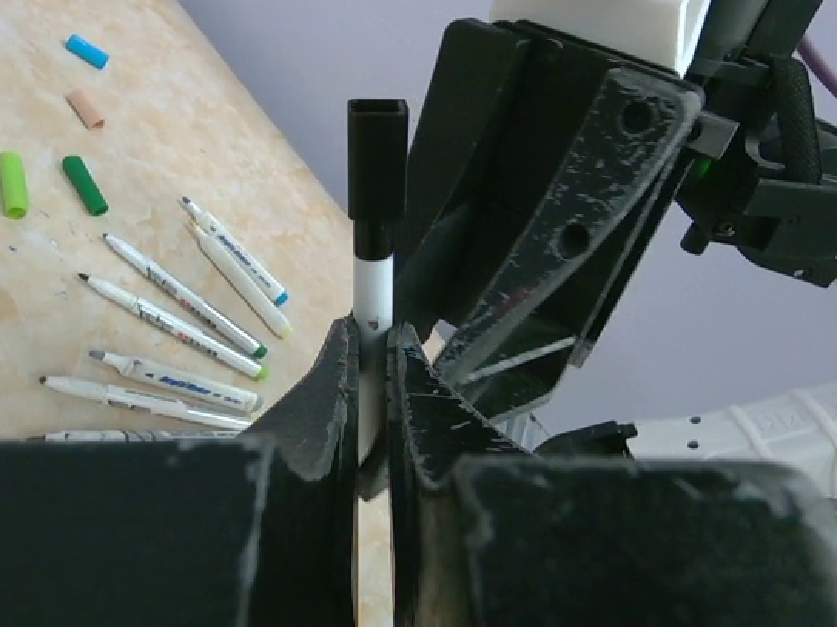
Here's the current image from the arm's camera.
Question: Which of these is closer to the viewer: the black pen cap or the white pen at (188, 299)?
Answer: the black pen cap

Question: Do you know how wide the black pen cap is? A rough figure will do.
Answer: 0.01 m

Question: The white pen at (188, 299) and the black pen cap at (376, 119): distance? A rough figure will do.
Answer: 0.30 m

